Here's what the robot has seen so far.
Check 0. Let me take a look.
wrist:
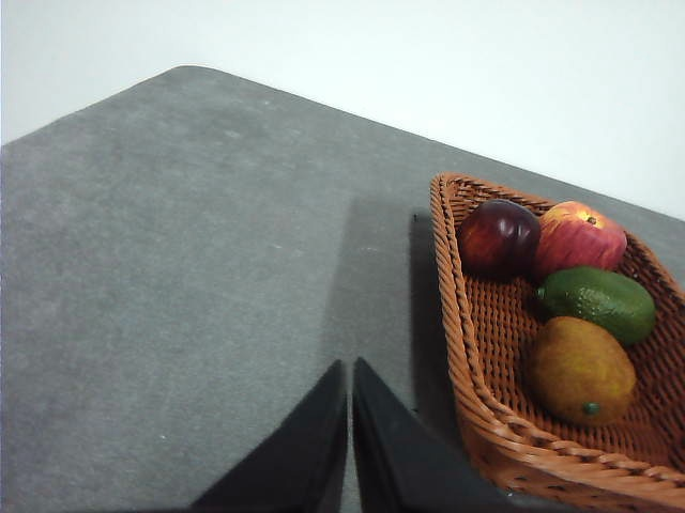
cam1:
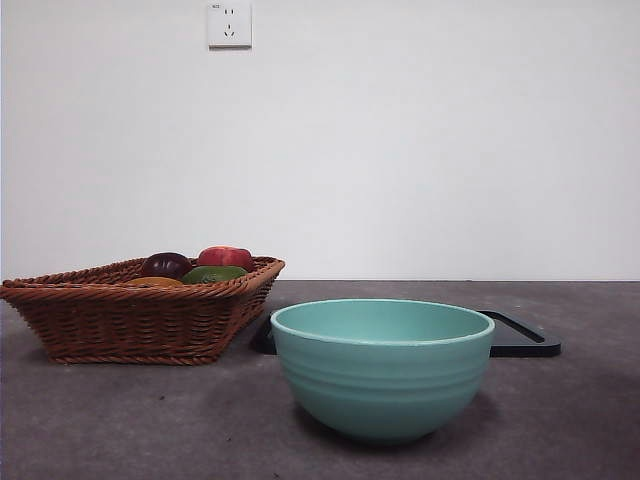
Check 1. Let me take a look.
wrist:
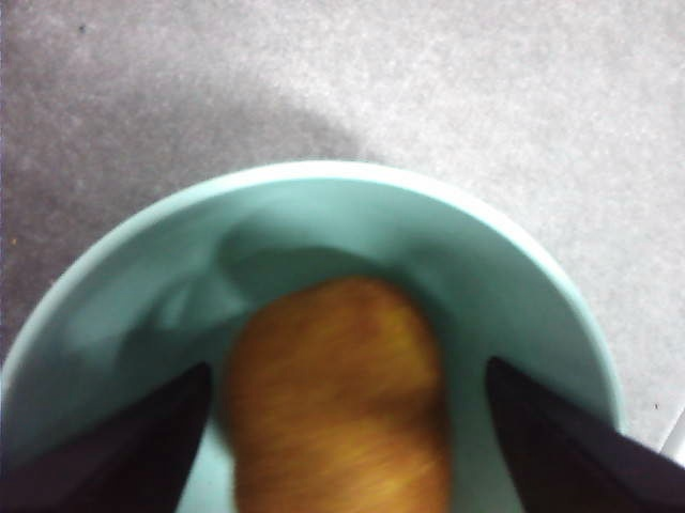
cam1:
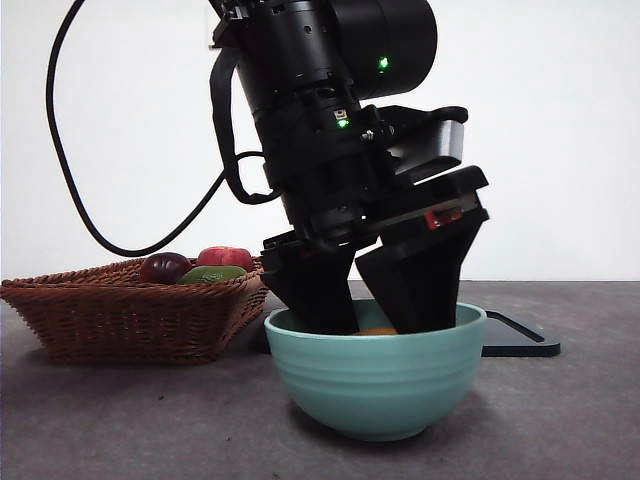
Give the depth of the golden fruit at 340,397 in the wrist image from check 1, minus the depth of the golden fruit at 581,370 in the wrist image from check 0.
-163 mm
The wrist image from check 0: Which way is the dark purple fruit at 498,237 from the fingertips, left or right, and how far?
right: 110 mm
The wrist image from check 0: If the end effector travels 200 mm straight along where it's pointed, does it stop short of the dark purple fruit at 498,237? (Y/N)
Y
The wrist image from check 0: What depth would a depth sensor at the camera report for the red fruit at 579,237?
373 mm
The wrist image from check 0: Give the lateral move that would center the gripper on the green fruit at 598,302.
right: 169 mm
